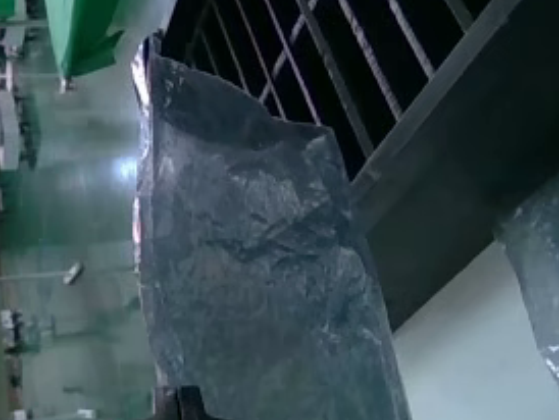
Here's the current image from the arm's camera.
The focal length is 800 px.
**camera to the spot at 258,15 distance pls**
660 mm

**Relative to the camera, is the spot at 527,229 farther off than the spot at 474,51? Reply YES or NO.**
YES

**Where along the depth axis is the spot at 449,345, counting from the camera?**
670 mm

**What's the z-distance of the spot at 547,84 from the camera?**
434 mm

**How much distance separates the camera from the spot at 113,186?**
4482 mm

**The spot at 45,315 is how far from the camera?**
6362 mm

